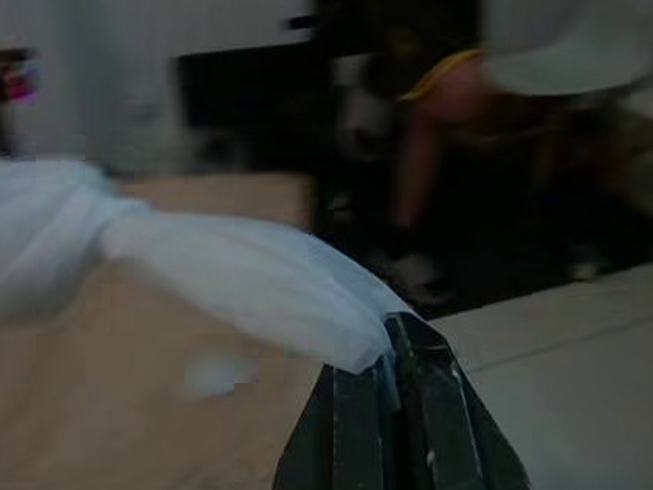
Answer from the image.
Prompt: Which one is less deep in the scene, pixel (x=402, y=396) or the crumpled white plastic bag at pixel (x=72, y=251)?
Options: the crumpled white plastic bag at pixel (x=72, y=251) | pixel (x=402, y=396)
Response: pixel (x=402, y=396)

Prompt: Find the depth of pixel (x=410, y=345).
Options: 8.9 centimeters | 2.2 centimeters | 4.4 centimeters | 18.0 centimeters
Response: 8.9 centimeters

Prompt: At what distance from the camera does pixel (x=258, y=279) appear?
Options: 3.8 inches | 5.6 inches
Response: 3.8 inches

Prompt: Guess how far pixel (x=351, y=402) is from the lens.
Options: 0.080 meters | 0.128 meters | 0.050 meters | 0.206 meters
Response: 0.080 meters

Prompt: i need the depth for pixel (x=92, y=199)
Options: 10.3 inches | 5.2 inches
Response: 5.2 inches

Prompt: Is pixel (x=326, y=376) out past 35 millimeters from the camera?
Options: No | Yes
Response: Yes

